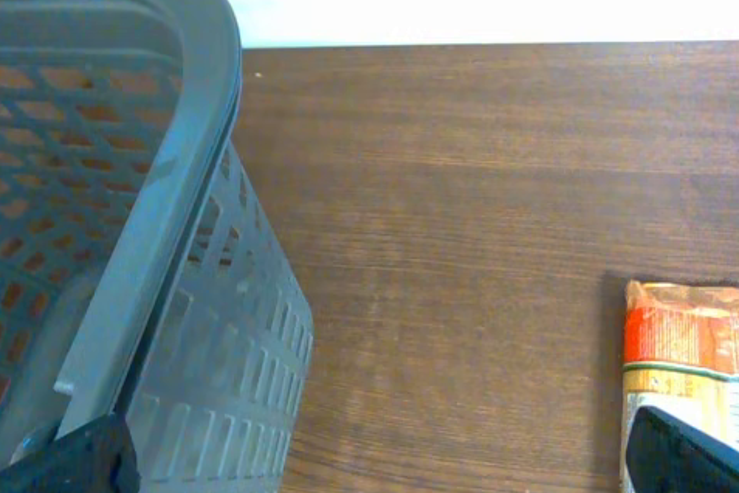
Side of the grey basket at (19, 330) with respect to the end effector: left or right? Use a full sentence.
The lateral correction needed for the grey basket at (19, 330) is to the left.
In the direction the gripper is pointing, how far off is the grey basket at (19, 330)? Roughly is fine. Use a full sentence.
In the gripper's forward direction, the gap from the tips to the grey basket at (19, 330) measures 27 cm.
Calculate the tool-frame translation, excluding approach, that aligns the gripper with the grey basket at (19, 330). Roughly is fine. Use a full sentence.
Aligning the claw with the grey basket at (19, 330) in the gripper's frame takes 30 cm left and 16 cm down.
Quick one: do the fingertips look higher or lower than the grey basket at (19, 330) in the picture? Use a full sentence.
In the picture, the fingertips appear lower than the grey basket at (19, 330).
